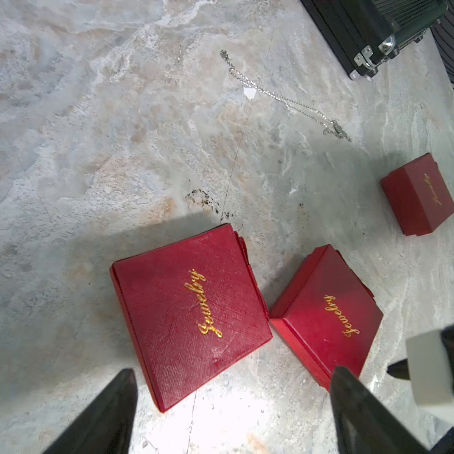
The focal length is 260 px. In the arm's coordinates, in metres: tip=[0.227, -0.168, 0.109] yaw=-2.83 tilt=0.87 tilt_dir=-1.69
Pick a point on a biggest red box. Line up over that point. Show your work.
Biggest red box: at (189, 314)
Going straight down, the gripper lands at: (183, 353)
Offset right in the image ~ 0.003 m
Offset up in the image ~ 0.021 m
Image right, in the arm's axes = (cos(yaw), sin(yaw)) = (cos(-2.83), sin(-2.83)) = (-0.952, -0.307)
Image up, in the arm's axes = (-sin(yaw), cos(yaw)) = (0.307, -0.952)
Move = offset right * image right + offset up * image up = 0.003 * (-0.952, -0.307) + 0.021 * (0.307, -0.952) = (0.004, -0.021) m
Goal = tip + move = (0.227, -0.168) + (0.004, -0.021) = (0.231, -0.189) m
Distance to move = sqrt(0.004**2 + (-0.021)**2) = 0.021 m
Lined up before the move (within 0.02 m)? 0.021 >= 0.02, so no
